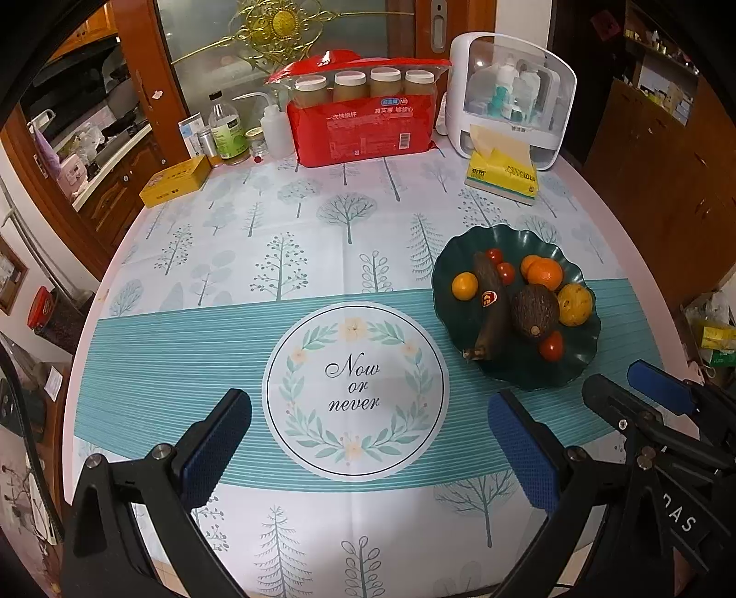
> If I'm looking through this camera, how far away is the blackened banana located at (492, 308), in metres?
About 0.287 m
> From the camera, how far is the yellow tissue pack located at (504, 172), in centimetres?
About 40.5 cm
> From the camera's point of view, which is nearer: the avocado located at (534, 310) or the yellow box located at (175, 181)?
The avocado
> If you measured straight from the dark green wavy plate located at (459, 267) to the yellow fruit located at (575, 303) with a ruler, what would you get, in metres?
About 0.158 m
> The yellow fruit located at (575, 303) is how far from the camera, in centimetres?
About 27.0 cm
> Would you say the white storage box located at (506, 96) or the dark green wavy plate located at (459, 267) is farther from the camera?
The white storage box
